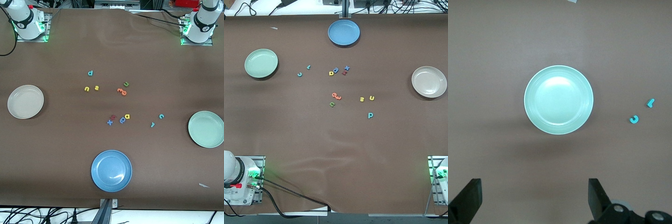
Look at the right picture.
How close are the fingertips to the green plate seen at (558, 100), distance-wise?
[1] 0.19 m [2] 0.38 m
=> 2
